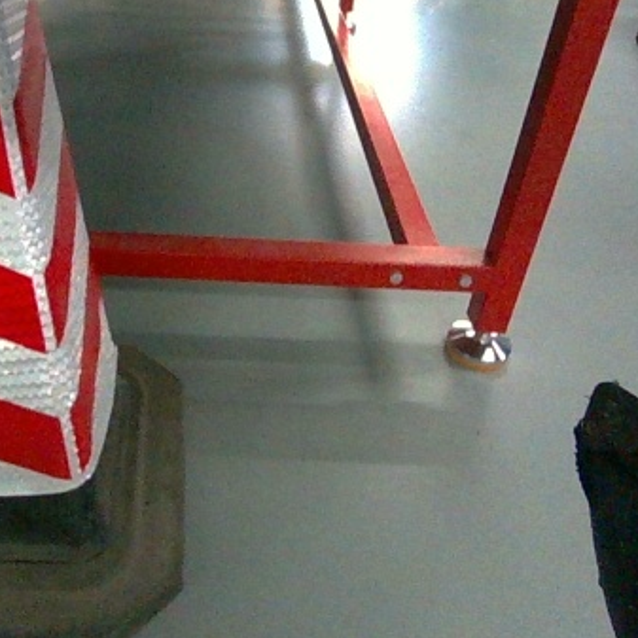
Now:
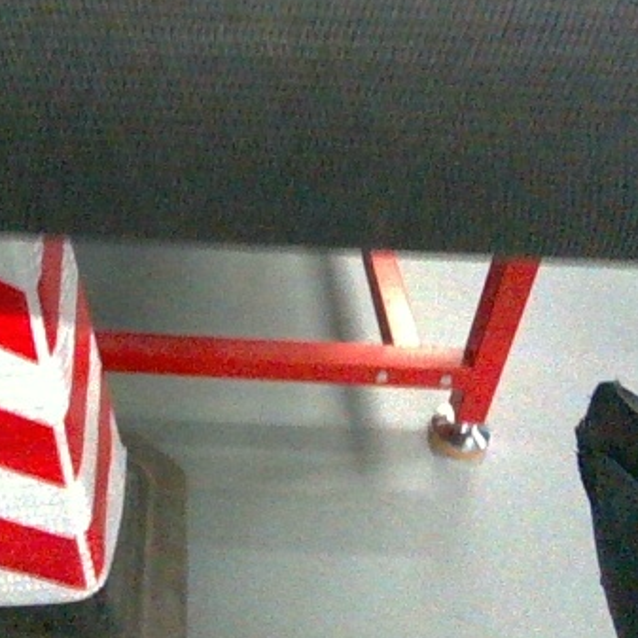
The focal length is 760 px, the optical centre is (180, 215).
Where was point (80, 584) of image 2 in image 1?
[64, 472]
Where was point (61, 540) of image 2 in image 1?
[43, 418]
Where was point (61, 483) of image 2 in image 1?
[42, 348]
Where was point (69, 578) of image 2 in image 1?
[51, 465]
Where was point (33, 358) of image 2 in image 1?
[8, 191]
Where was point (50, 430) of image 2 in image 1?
[28, 282]
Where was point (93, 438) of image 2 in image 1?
[79, 306]
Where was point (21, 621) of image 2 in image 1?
[1, 518]
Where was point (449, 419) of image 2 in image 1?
[467, 332]
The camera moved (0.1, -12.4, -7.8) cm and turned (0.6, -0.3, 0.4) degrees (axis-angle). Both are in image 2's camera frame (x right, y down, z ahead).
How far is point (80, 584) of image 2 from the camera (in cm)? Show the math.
Match in image 1: (64, 472)
Lens distortion: small
Corrected for the turn = (64, 472) rotated by (-0.6, 0.3, -0.4) degrees = (69, 481)
Parallax in y = 481 - 584 = -103 px
Pixels from centre = 481 - 215 = 266 px
Depth = (focal length * move down - pixels from centre * move ahead) / parallax = (760 * (-12.4) - 266 * (-7.8)) / (-103) = (-9424 - (-2074.8)) / (-103) = -7349.2 / (-103) = 71.4 cm
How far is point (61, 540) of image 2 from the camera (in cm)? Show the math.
Match in image 1: (43, 418)
Lens distortion: small
Corrected for the turn = (43, 418) rotated by (-0.6, 0.3, -0.4) degrees = (48, 427)
Parallax in y = 427 - 540 = -113 px
Pixels from centre = 427 - 215 = 212 px
Depth = (focal length * move down - pixels from centre * move ahead) / parallax = (760 * (-12.4) - 212 * (-7.8)) / (-113) = (-9424 - (-1653.6)) / (-113) = -7770.4 / (-113) = 68.8 cm
